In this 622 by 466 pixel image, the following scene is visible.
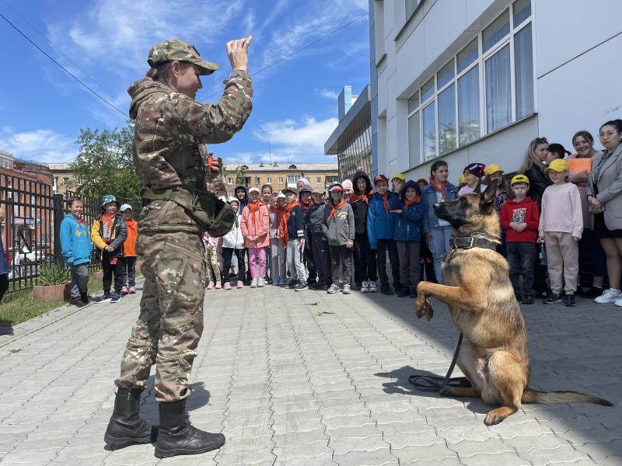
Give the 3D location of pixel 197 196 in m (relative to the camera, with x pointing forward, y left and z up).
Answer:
(2.90, 0.69, 0.23)

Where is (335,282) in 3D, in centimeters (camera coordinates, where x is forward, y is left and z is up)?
(980, -51, -102)

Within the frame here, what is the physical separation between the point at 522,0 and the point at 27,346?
10262 mm

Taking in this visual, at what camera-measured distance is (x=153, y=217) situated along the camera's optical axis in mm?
2797

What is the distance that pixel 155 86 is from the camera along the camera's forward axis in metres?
2.83

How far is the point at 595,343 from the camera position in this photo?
16.0ft

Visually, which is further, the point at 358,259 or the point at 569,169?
the point at 358,259

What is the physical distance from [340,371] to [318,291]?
18.1 feet

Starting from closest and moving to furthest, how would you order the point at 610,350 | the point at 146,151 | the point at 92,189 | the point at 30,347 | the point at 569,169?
the point at 146,151 < the point at 610,350 < the point at 30,347 < the point at 569,169 < the point at 92,189

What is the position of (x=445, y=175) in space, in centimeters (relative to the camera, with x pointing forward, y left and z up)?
(841, -240, 103)

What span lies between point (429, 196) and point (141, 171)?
6.44 metres

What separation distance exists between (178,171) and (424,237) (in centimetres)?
659

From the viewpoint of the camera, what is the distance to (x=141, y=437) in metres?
2.95

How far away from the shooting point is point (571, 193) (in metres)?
6.70

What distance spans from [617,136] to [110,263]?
8.88 meters

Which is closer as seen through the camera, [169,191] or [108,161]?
[169,191]

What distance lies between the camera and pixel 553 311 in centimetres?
655

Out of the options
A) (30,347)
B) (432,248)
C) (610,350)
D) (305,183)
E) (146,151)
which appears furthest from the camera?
(305,183)

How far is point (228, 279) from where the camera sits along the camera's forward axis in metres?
12.0

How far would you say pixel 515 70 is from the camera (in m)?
9.65

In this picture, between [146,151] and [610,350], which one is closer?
[146,151]

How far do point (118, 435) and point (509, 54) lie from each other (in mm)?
10061

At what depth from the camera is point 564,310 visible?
655 cm
